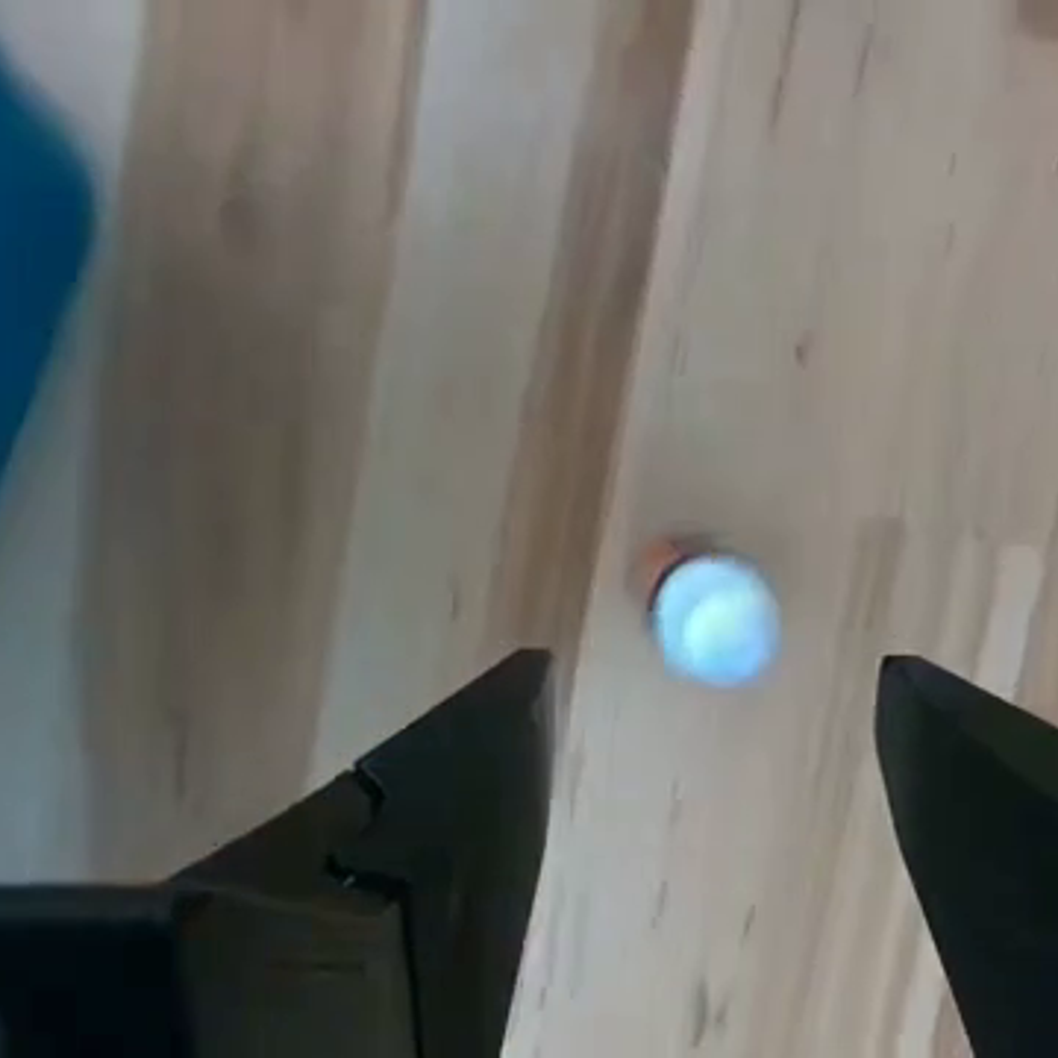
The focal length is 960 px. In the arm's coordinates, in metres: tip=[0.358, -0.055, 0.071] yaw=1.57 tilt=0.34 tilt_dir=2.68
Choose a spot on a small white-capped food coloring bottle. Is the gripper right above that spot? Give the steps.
Small white-capped food coloring bottle: at (712, 621)
Spot straight below the gripper: (690, 664)
Gap right in the picture: about 0.003 m
Gap up in the picture: about 0.006 m
Picture right, in the arm's axes = (cos(yaw), sin(yaw)) = (cos(1.57), sin(1.57)) = (0.001, 1.000)
Picture up, in the arm's axes = (-sin(yaw), cos(yaw)) = (-1.000, 0.001)
Move = gap right * picture right + gap up * picture up = 0.003 * (0.001, 1.000) + 0.006 * (-1.000, 0.001) = (-0.006, 0.003) m
New position = tip + move = (0.358, -0.055) + (-0.006, 0.003) = (0.352, -0.052) m
Length of the move = sqrt((-0.006)^2 + 0.003^2) = 0.007 m
Lined up (within 0.02 m)? 0.007 < 0.02, so yes
